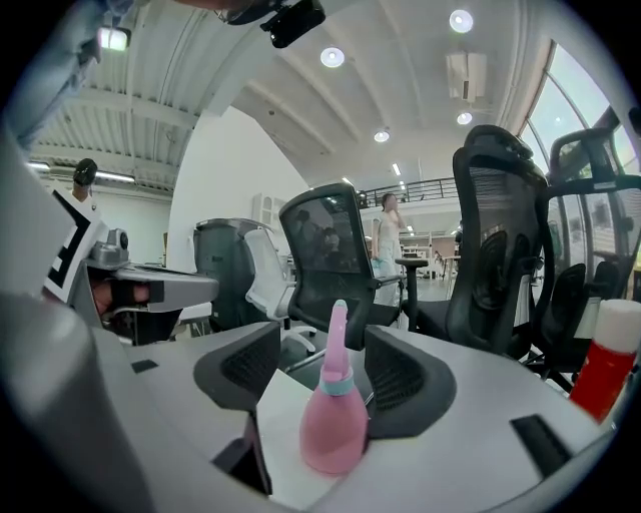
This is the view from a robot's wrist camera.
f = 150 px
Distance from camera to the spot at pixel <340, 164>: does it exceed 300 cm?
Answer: yes
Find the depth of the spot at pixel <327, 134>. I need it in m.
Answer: approximately 4.826 m
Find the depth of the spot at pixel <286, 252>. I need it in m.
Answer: approximately 2.811 m
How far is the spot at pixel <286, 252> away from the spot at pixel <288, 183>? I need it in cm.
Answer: approximately 168.2 cm
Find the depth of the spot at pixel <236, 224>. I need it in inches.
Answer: approximately 45.6 in
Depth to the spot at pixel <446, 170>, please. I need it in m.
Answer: approximately 3.599 m
